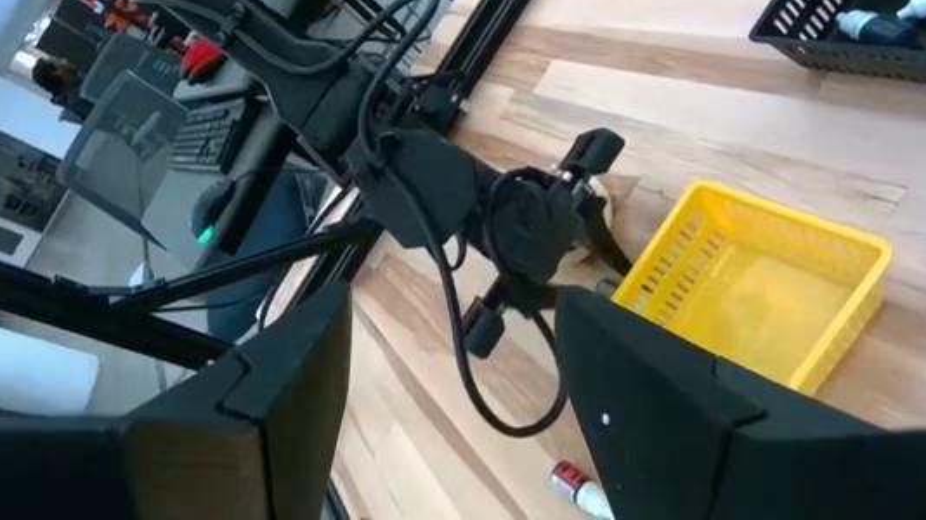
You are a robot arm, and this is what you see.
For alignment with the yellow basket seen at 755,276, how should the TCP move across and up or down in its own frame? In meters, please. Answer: 0.22 to the right, then 0.11 down
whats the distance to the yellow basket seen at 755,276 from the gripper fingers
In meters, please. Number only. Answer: 0.33
